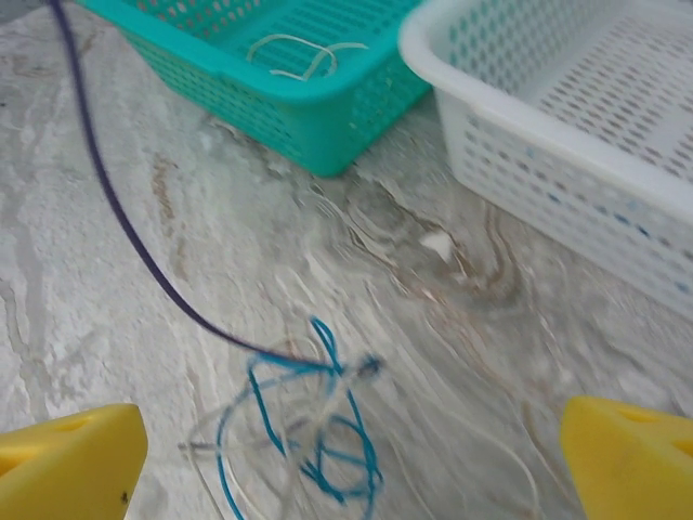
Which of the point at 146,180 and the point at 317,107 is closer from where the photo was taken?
the point at 317,107

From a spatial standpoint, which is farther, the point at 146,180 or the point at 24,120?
the point at 24,120

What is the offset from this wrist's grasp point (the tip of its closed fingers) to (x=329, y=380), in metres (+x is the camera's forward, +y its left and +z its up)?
(0.137, 0.011, -0.030)

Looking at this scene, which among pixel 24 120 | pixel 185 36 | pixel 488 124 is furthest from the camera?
pixel 24 120

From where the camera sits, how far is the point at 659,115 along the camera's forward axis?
0.306m

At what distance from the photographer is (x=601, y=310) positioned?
0.786ft

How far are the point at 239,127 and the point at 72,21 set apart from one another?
28.9 cm

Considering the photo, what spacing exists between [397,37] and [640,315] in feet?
0.662

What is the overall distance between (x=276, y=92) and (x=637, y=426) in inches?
7.23

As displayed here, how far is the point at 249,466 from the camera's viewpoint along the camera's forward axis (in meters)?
0.210

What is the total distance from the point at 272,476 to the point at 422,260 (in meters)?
0.147

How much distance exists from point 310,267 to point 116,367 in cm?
12.6

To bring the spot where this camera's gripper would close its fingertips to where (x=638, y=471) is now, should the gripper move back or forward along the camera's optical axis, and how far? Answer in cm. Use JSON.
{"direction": "back", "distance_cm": 2.2}

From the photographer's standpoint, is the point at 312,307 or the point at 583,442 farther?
the point at 312,307

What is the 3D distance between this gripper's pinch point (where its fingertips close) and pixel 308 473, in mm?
134

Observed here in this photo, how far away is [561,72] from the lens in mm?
335

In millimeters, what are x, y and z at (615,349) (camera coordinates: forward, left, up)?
(228, -145, -48)

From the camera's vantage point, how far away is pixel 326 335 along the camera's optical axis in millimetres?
244

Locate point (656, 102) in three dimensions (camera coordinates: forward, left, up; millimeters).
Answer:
(313, -231, 118)

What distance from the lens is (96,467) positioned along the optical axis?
7.8 cm

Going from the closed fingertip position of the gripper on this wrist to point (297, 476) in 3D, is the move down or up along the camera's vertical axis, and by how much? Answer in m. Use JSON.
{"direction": "down", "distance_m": 0.070}

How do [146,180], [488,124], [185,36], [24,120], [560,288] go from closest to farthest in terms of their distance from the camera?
[488,124] → [185,36] → [560,288] → [146,180] → [24,120]

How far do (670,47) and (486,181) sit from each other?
24.1 cm

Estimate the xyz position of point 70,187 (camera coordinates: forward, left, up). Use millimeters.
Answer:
(319, 211, 55)

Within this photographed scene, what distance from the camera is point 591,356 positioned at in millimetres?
227

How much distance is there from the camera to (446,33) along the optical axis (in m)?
0.223

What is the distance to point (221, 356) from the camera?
241 millimetres
